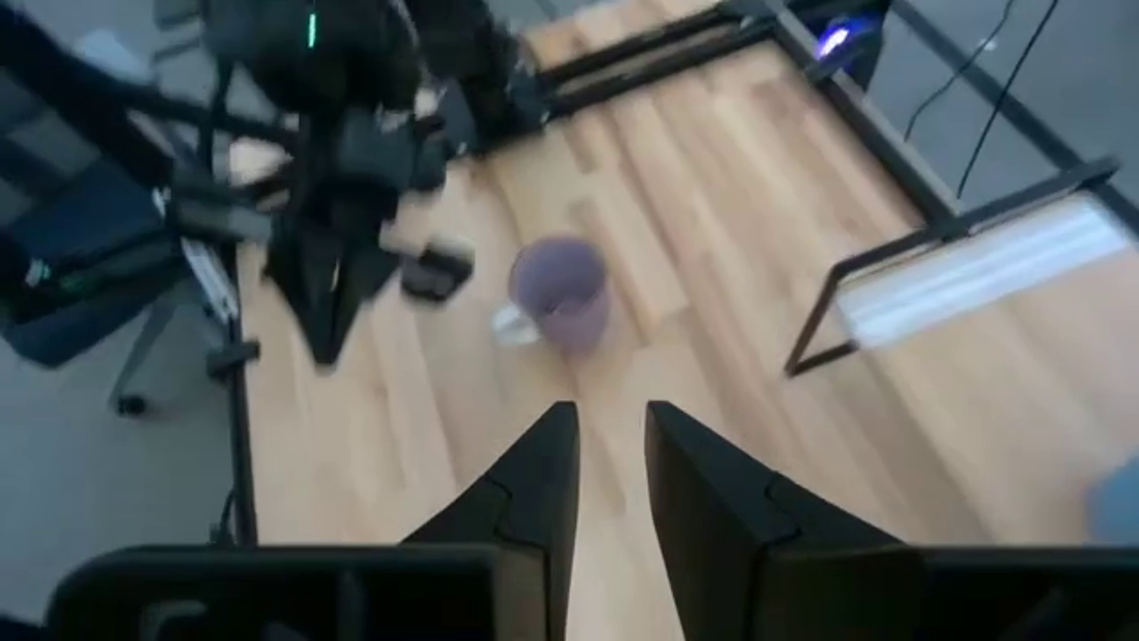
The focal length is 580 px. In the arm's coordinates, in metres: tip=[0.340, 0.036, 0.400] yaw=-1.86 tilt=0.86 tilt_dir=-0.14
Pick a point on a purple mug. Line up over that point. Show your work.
Purple mug: pixel (556, 310)
Where the gripper would land: (667, 584)
Offset right in the picture ≈ -0.082 m
Offset up in the picture ≈ 0.228 m
Picture right, in the arm's axes = (cos(yaw), sin(yaw)) = (cos(-1.86), sin(-1.86)) = (-0.285, -0.958)
Picture up, in the arm's axes = (-sin(yaw), cos(yaw)) = (0.958, -0.285)
Move = offset right × picture right + offset up × picture up = -0.082 × (-0.285, -0.958) + 0.228 × (0.958, -0.285) = (0.242, 0.014) m
New position = tip + move = (0.340, 0.036) + (0.242, 0.014) = (0.582, 0.050) m
Length of the move = √(0.242² + 0.014²) = 0.242 m
Already lined up (within 0.02 m)? 0.242 ≥ 0.02, so no
